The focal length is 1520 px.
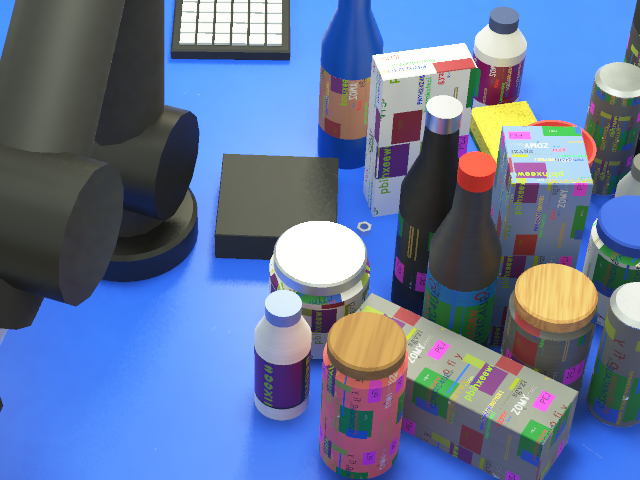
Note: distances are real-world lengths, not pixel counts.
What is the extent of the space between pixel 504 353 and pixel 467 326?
3.9 cm

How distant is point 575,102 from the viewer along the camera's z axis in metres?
1.625

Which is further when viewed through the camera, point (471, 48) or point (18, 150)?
point (471, 48)

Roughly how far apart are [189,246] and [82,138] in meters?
0.381

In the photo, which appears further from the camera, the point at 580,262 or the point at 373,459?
the point at 580,262

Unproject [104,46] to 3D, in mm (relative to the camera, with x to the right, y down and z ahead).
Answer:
(-155, -139, 1092)

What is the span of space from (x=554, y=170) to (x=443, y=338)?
0.560 ft

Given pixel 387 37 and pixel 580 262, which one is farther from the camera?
pixel 387 37

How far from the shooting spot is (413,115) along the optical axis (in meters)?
1.407

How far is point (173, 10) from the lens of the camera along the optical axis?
1721 mm

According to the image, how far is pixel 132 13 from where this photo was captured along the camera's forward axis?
1.256 meters

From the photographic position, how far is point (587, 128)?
148.0cm

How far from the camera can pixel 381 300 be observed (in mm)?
1315

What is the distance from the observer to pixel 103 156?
1338mm

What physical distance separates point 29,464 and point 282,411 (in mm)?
216

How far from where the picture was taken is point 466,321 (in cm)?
128.8

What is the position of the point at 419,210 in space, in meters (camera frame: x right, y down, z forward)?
(0.085, -0.025, 1.298)
